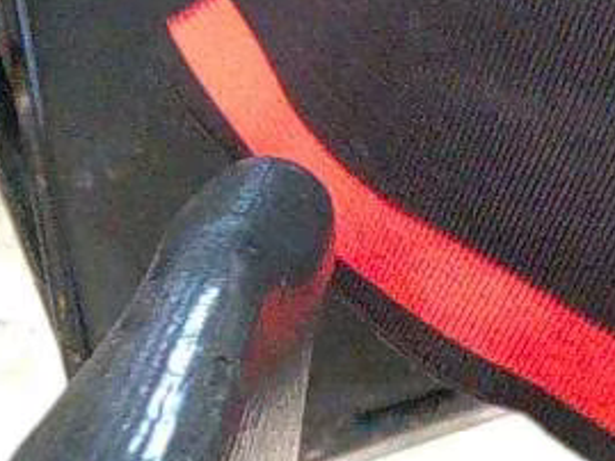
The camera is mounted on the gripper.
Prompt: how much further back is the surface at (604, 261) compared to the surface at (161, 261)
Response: Roughly 0.031 m.

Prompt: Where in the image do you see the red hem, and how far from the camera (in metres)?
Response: (483, 302), 0.117 m

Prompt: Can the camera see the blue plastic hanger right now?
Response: No.

